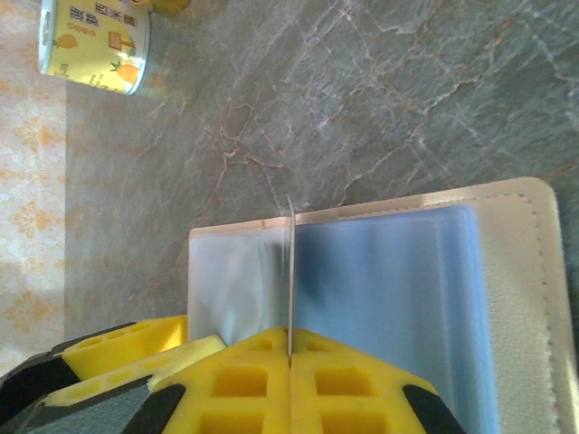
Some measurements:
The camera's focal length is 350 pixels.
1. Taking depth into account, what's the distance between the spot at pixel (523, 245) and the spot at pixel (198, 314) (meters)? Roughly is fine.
Best guess: 0.14 meters.
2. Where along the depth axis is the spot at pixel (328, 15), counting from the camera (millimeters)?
128 millimeters.
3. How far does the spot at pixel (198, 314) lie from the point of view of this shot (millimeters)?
Roughly 169 millimeters.
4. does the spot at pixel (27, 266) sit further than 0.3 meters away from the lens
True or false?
True
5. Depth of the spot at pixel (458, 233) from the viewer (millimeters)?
Estimated at 82 millimeters.
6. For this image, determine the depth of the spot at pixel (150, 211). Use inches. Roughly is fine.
It's about 10 inches away.
